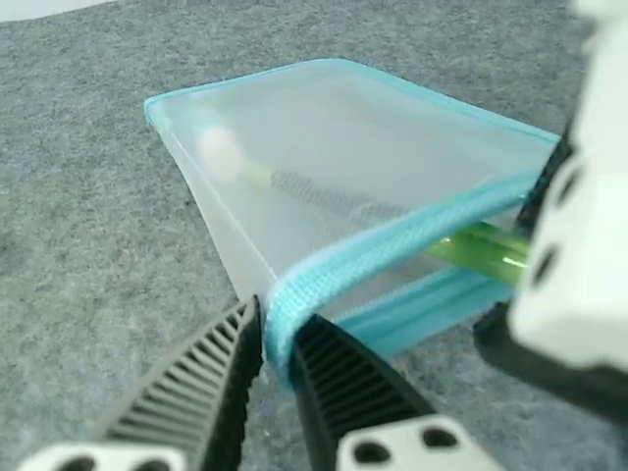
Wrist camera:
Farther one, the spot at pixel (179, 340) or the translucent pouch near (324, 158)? translucent pouch near (324, 158)
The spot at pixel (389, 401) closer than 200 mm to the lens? Yep
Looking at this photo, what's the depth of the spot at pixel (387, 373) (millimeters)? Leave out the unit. 98
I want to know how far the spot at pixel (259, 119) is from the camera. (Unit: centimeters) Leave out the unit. 24.8
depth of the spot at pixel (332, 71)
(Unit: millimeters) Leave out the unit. 286
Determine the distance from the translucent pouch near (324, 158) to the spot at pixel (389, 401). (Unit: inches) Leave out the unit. 6.2
